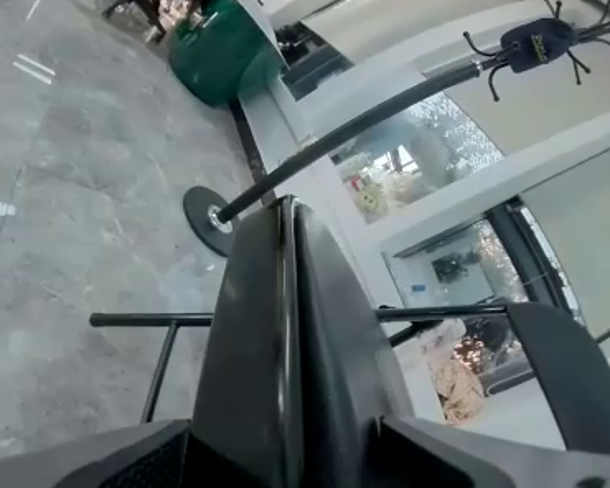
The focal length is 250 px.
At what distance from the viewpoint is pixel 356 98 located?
1455 mm

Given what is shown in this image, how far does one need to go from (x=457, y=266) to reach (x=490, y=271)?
169 millimetres

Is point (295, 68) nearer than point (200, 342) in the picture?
No

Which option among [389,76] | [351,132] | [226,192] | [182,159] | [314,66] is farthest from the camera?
[314,66]

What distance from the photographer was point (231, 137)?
1.549 metres

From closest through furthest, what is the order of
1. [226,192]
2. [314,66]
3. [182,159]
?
[182,159]
[226,192]
[314,66]

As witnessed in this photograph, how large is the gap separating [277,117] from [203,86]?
0.489 metres

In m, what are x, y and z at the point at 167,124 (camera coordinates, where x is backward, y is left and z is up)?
(-0.943, 0.555, 0.519)

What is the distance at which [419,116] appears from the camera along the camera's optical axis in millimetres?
1520

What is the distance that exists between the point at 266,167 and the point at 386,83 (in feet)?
2.899

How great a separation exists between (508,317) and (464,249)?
1.013 metres

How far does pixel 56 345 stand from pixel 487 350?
1.493 m

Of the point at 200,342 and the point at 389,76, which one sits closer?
the point at 200,342

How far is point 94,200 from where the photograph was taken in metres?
0.481

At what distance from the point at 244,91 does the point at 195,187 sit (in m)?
1.099

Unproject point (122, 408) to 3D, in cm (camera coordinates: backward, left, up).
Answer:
(-29.7, 30.7, -26.2)

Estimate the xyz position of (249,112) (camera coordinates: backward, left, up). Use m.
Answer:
(-1.734, 0.378, 0.952)

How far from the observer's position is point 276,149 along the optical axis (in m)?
1.487

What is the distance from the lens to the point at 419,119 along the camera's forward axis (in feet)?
4.970

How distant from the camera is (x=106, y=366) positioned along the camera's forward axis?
319mm

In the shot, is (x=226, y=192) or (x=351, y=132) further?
(x=226, y=192)

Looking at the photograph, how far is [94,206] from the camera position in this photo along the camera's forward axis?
1.554 ft

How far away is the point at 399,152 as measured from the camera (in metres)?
1.499
